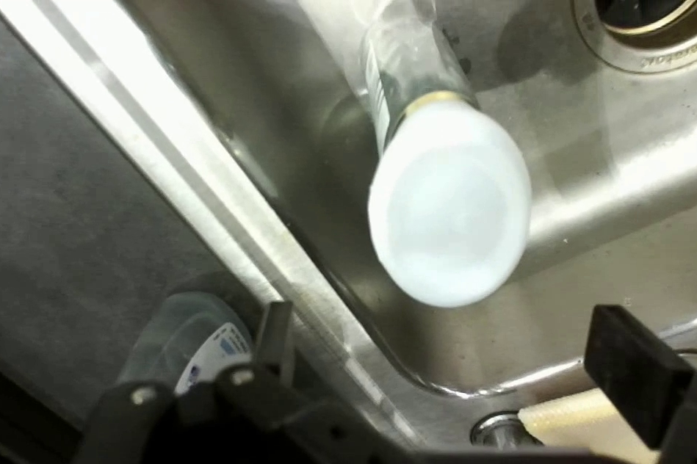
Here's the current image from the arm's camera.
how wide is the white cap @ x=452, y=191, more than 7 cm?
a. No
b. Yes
a
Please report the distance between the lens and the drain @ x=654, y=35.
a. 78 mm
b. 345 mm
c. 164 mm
b
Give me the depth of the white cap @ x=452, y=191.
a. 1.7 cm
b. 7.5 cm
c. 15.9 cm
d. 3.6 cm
c
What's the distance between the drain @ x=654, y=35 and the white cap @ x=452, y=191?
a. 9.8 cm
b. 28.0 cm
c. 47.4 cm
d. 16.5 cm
b
